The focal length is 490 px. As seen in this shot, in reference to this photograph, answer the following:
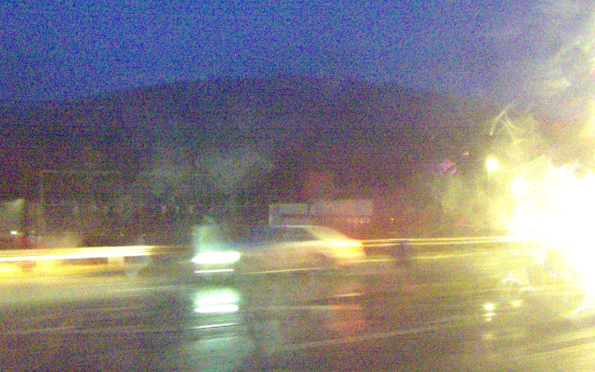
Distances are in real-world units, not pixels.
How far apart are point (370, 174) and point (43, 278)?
9697 millimetres

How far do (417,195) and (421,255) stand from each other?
1220 millimetres

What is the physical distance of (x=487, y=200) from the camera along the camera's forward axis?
3482 centimetres

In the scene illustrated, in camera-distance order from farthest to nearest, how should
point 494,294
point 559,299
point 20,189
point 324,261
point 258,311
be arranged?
point 20,189 > point 324,261 > point 494,294 > point 559,299 > point 258,311

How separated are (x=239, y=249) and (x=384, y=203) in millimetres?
4099

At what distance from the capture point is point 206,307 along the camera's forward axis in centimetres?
846

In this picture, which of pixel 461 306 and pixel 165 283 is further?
pixel 165 283

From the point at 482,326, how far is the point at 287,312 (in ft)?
9.96

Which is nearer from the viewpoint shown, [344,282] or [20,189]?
[344,282]

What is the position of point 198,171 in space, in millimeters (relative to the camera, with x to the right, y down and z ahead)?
(-13947, -1865, 68282)

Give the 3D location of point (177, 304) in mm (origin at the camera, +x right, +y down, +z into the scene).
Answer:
(-2190, 2056, 8642)

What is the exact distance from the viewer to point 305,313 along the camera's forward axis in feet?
25.7

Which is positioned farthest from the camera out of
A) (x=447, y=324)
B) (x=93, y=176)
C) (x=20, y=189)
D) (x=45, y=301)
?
(x=20, y=189)

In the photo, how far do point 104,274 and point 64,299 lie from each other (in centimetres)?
596

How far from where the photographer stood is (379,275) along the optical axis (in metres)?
10.5

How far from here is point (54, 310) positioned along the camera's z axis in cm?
789

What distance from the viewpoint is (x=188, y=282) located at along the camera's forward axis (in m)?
11.5

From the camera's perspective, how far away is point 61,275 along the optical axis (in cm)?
1386

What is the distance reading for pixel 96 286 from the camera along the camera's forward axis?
10.6 meters

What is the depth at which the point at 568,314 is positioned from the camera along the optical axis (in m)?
8.12

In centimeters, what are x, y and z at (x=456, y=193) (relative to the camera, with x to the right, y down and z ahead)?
(1165, 57, 3601)

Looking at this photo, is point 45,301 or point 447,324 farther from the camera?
point 45,301

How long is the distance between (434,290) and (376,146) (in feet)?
10.5
